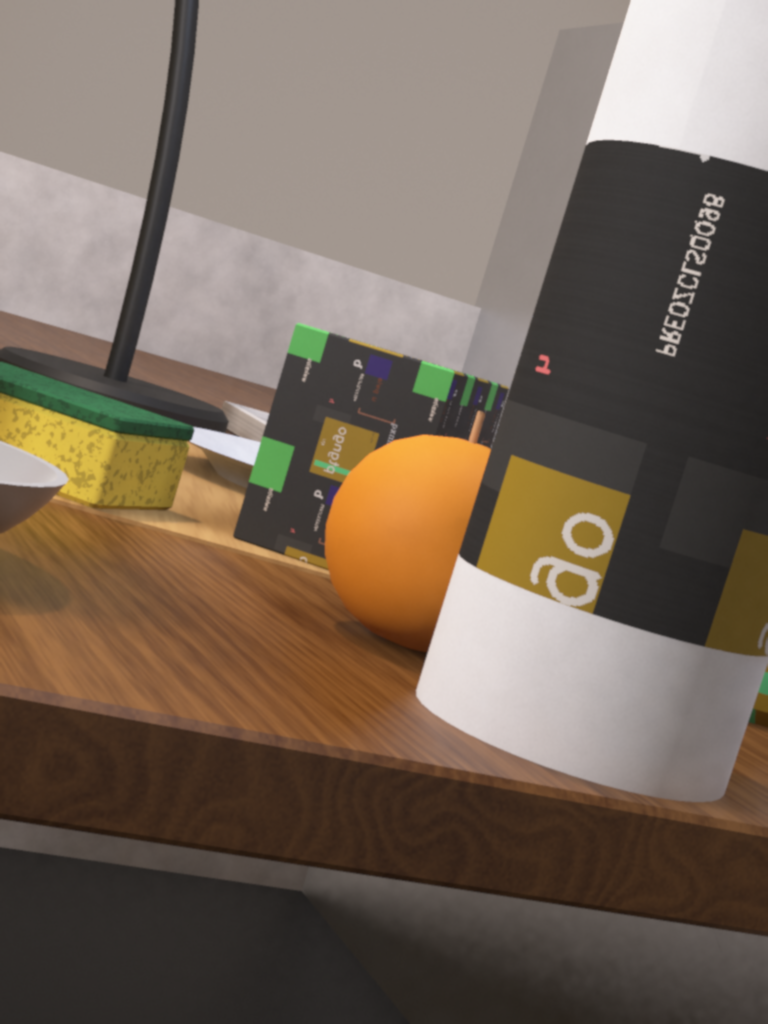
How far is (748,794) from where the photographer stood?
0.46 m

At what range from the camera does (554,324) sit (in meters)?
0.43

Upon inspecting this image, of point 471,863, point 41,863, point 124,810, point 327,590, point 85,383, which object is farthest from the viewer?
point 41,863

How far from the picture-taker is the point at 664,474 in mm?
408

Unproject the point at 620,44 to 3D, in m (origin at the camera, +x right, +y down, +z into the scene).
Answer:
(0.062, -0.122, 0.437)

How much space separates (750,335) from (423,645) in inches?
6.09

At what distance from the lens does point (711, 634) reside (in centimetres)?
41.6

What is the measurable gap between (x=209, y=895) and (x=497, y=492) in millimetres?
1727

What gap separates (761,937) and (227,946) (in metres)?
0.75

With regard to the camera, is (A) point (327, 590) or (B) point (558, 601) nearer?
(B) point (558, 601)

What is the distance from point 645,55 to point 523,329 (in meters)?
1.59

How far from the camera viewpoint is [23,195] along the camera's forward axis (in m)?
1.88

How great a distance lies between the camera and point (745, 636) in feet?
1.39

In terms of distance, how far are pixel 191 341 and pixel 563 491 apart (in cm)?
160.3

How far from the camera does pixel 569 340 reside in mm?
423

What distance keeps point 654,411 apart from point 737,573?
0.05m

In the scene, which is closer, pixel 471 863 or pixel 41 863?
pixel 471 863

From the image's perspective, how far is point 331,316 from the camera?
80.52 inches

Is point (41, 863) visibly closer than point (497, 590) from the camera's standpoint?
No

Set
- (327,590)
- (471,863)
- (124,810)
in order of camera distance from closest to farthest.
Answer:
(124,810) → (471,863) → (327,590)

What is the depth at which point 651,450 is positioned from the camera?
1.341 feet

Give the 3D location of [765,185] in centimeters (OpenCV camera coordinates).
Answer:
(9.2, -7.8, 40.1)

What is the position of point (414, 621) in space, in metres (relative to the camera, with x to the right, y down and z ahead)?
(0.009, 0.033, 0.500)
